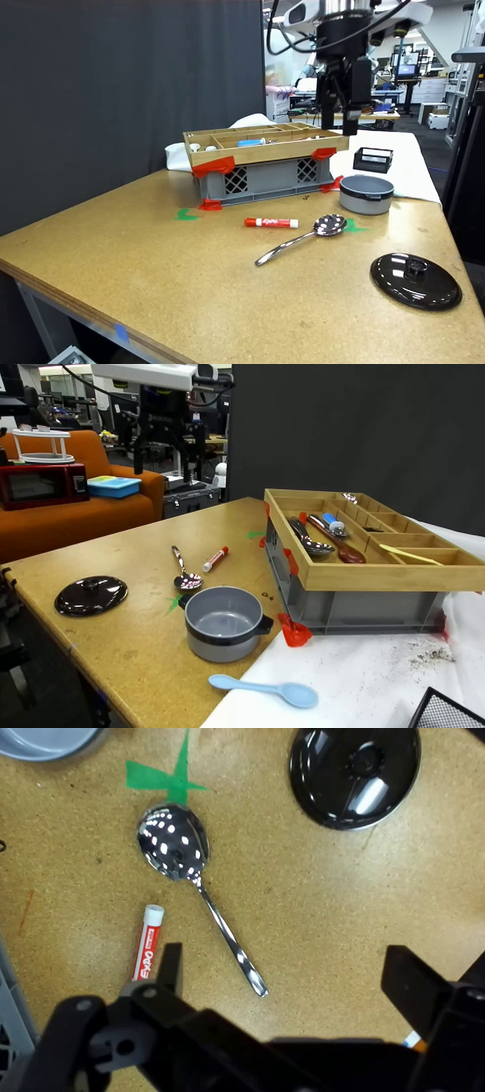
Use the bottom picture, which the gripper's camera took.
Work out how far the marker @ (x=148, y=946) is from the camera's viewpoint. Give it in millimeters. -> Somewhere near 367 mm.
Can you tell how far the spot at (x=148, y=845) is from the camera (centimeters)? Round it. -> Looks like 33 cm.
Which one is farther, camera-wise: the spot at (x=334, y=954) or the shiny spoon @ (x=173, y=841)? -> My answer is the spot at (x=334, y=954).
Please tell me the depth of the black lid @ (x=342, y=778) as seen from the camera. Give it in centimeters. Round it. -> Maybe 35 cm.
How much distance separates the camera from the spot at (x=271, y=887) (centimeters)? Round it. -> About 38 cm.
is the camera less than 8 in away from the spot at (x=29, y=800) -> No
